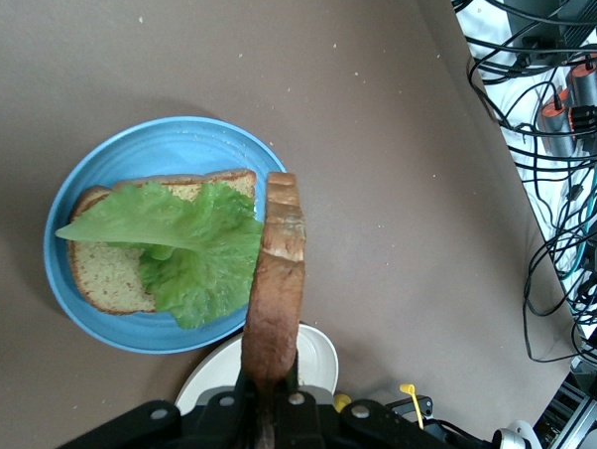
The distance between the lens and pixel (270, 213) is 0.157 metres.
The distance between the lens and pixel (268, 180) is 0.170 metres.
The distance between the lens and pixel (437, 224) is 0.516 metres.
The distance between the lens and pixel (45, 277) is 0.284 metres.
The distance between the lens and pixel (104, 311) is 0.290 metres.
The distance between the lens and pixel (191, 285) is 0.298 metres.
